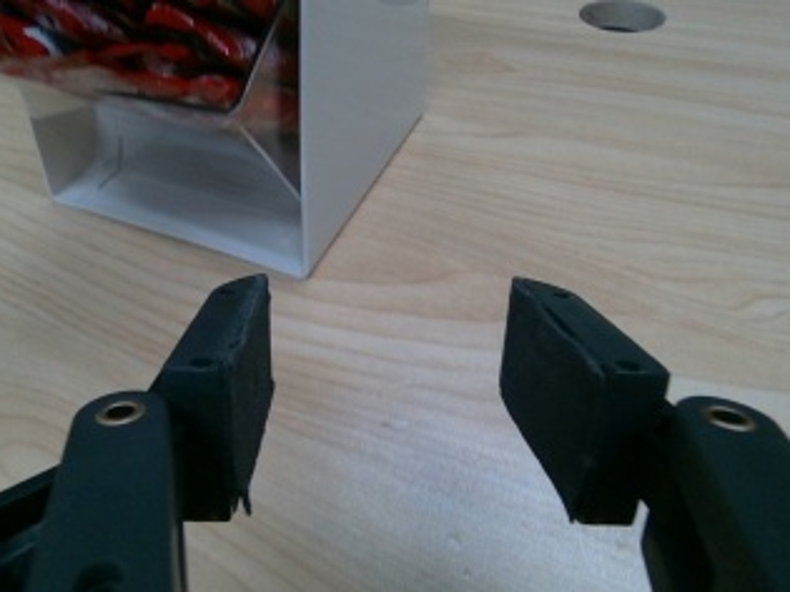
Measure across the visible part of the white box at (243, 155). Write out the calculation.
Real size: about 17.0 cm
Opposite edges: (78, 207), (423, 100)
Apparent size = sqrt((423 - 78)^2 + (207 - 100)^2) = 361 px
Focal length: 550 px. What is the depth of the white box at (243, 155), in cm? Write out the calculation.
Depth = focal length * real size / apparent size = 550 * 17.0 / 361 = 25.9 cm
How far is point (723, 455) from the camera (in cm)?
6.2
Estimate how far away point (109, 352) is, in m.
0.193
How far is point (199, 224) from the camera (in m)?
0.232
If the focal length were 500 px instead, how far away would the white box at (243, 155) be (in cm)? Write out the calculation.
Depth = focal length * real size / apparent size = 500 * 17.0 / 361 = 23.5 cm
